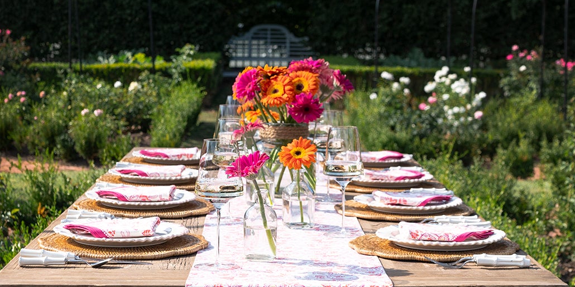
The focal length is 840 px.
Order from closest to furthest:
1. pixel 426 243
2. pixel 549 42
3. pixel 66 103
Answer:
pixel 426 243 → pixel 66 103 → pixel 549 42

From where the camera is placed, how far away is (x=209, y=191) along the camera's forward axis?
211 centimetres

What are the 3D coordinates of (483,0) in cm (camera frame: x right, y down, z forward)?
(335, -244, 1449)

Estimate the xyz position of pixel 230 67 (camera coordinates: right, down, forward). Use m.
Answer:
(-1.01, -1.37, 15.04)

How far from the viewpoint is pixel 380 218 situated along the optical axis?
2506mm

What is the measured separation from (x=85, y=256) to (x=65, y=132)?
227 inches

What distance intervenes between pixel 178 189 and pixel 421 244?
1.07 metres

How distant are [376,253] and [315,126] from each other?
91cm

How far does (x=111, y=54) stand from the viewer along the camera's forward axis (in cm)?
1446

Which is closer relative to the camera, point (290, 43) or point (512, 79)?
point (512, 79)

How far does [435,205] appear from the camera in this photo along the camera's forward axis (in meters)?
2.61

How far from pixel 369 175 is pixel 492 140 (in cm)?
513

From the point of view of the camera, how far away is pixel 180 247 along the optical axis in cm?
210

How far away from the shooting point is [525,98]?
30.4 feet

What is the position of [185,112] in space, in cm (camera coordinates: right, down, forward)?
(-96, -29, 792)

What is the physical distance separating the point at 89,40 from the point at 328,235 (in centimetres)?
1294

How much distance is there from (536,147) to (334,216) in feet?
20.2

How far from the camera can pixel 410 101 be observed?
32.1ft

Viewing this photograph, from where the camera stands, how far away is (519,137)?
26.9 ft

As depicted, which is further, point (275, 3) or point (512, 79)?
point (275, 3)

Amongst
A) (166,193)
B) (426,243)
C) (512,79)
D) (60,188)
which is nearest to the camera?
(426,243)

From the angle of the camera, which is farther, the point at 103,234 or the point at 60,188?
the point at 60,188

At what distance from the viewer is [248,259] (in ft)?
6.53
